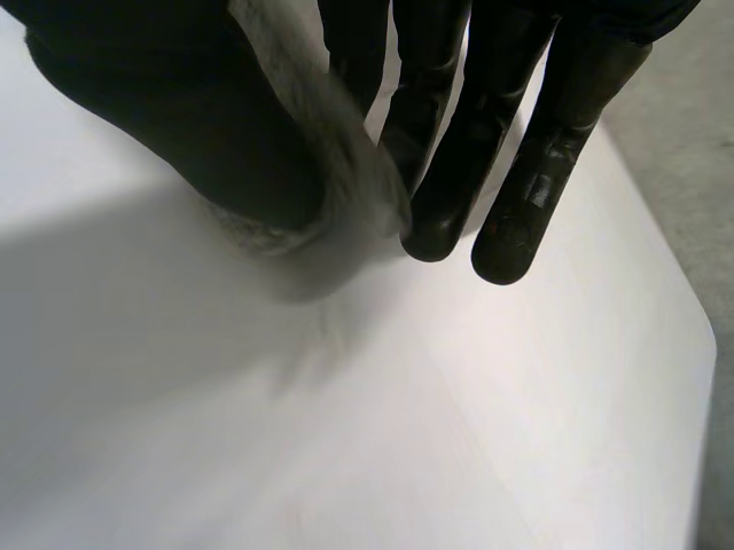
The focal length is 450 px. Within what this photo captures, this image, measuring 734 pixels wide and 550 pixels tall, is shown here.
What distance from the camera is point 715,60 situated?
53.3cm

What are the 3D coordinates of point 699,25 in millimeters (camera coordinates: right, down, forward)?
(398, -291, 530)

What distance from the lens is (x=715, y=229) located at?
0.592 meters

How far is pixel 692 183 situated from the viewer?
1.933 feet

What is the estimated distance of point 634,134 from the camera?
0.607 meters

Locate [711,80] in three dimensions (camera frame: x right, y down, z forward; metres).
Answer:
(0.421, -0.231, 0.541)

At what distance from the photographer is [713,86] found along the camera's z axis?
1.777ft

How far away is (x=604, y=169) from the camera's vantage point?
22.30 inches

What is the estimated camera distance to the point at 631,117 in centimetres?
60.3

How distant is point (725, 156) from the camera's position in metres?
0.560

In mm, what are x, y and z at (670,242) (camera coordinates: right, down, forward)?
(431, -41, 628)

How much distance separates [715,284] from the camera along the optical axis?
2.014 ft
